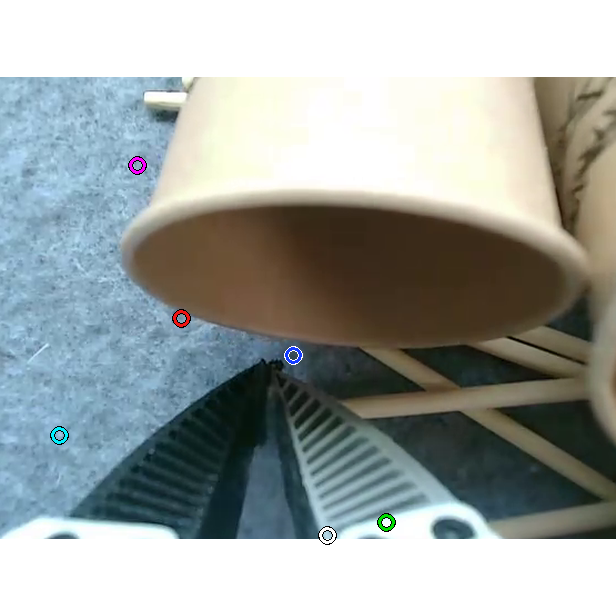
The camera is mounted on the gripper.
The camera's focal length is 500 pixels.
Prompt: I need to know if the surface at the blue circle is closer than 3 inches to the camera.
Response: No.

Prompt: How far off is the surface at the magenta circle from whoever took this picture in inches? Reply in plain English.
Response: Estimated at 5.4 inches.

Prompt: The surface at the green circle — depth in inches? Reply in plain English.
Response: I'd estimate 2.9 inches.

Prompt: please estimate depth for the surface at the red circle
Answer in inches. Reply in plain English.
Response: Estimated at 5.3 inches.

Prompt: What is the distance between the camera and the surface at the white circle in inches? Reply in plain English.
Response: Approximately 3.0 inches.

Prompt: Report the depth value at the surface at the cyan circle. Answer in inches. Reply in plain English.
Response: 5.2 inches or so.

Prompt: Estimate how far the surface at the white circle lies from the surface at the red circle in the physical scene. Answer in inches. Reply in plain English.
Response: It comes to 3.0 inches.

